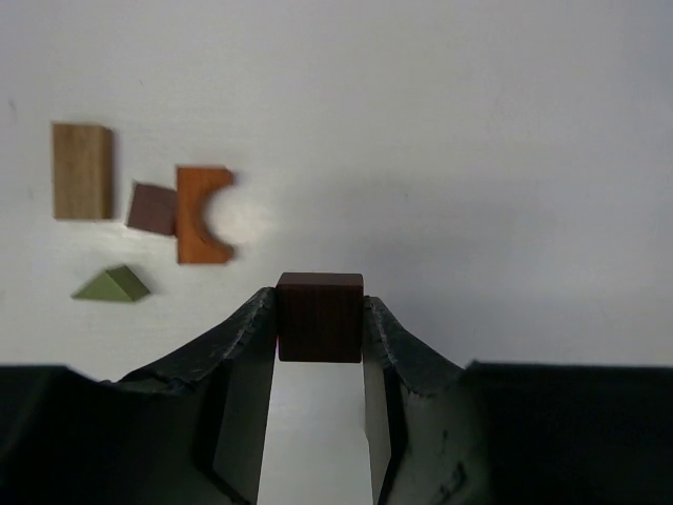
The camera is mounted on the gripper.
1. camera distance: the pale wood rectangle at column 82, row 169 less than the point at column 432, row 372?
No
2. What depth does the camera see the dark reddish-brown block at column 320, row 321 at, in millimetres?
Approximately 144 millimetres
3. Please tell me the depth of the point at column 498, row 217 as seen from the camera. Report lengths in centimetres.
Approximately 30.1 centimetres
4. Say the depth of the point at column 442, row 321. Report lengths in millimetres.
Approximately 302 millimetres
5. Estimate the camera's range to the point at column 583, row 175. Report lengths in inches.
Approximately 12.1 inches
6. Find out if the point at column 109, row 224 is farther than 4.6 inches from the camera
Yes
